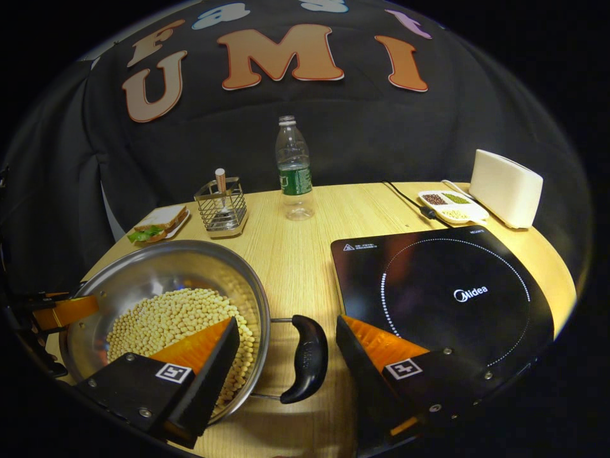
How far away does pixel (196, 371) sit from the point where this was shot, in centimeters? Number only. 6.6
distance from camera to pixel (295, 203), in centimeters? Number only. 37.7
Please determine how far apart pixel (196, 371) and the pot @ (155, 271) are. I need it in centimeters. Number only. 22.0
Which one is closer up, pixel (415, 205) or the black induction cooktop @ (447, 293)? black induction cooktop @ (447, 293)
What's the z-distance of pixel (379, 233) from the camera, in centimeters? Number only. 33.3
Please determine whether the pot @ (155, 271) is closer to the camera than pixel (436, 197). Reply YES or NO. YES
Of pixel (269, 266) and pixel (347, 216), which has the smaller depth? pixel (269, 266)
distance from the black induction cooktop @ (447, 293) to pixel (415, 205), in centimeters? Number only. 27.4
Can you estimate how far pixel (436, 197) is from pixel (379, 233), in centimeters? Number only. 23.1
